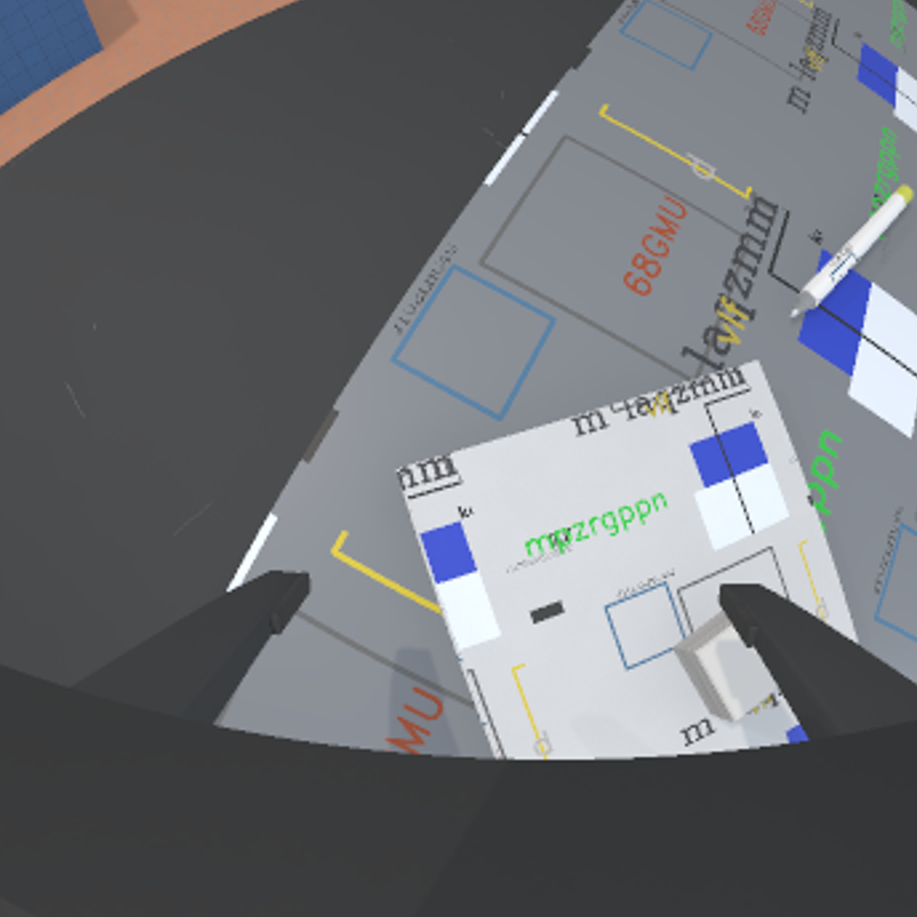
> Find the depth of the book at (619,566). I need it in metres. Roughly is fine.
0.19 meters
> What is the projected distance from the fingertips to pixel (694,227) along the approach direction? I need it in metres. Roughly is fine.
0.14 meters
> Are my fingertips within 0.17 meters of the block at (723,670)?
Yep
> TCP to the pen at (851,251), side/vertical/depth components? I need it in metres. Roughly is fine.
Right: 0.15 meters, up: 0.09 meters, forward: 0.14 meters
> Operator here: in the gripper camera, should I jog up or down to aim at pixel (694,227)?
Up
> The book at (619,566), left or right of the fingertips, and how much? I need it in metres. Roughly is fine.
Right: 0.03 meters
> L/R offset to pixel (694,227) from the tips? I need it in metres. Roughly is fine.
Right: 0.07 meters
